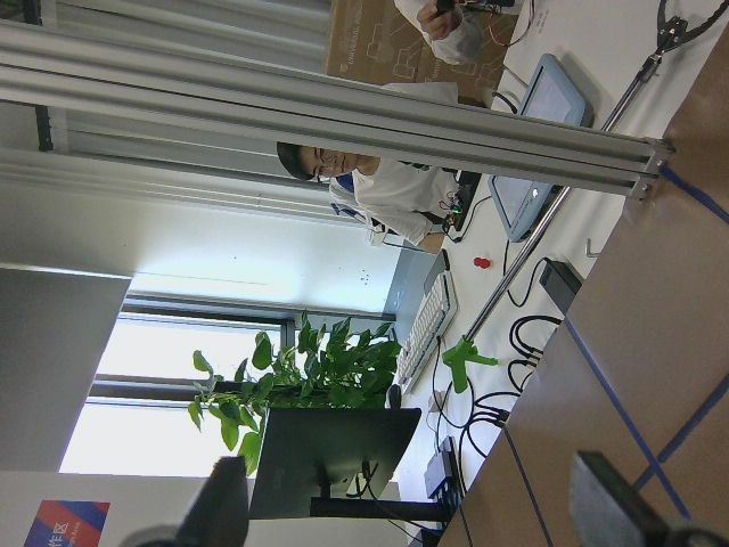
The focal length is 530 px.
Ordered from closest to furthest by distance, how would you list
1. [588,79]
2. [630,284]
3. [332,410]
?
[630,284], [588,79], [332,410]

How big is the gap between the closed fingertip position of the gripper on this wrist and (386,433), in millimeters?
1013

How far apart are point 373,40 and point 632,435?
2.609 meters

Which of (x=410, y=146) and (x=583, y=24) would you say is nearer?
(x=410, y=146)

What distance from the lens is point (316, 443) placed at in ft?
3.645

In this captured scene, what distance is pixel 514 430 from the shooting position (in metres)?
0.852

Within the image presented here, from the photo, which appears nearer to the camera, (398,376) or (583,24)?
(583,24)

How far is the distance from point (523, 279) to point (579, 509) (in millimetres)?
904

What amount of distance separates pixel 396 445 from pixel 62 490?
2.064 m

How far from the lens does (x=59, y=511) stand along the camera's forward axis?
7.802ft

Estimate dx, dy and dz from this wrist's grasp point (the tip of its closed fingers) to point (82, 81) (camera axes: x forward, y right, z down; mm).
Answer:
(307, -263, -228)

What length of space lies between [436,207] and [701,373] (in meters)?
1.248

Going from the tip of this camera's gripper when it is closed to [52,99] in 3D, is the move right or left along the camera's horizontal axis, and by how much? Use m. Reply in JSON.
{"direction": "left", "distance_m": 0.293}

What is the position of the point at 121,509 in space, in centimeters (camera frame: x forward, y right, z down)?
(243.4, -113.2, 109.0)

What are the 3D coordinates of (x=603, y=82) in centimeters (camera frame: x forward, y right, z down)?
(84.2, 37.6, -30.4)

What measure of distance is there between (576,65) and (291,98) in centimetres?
63.8

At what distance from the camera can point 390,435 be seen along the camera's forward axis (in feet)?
3.736

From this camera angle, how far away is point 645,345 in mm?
596

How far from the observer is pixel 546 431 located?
76.6 centimetres

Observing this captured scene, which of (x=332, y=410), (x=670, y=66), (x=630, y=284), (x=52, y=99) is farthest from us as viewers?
(x=332, y=410)

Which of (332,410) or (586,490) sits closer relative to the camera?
(586,490)

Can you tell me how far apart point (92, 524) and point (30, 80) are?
2.472m

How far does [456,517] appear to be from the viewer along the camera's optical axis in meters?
1.035

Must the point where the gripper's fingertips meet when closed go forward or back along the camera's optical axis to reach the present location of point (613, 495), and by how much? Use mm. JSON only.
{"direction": "back", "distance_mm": 40}

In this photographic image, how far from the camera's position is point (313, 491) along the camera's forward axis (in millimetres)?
1223

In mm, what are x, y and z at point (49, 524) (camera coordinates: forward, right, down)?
(2321, -1401, 1109)

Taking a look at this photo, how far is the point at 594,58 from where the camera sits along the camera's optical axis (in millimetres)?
869
